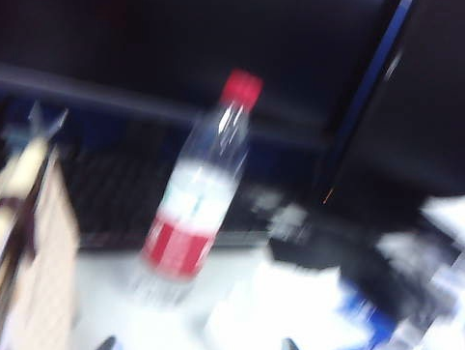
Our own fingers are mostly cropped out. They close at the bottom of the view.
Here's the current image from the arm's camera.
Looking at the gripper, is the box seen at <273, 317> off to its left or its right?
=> right
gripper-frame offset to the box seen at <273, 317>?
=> right 3.4 cm, down 22.4 cm, forward 21.1 cm
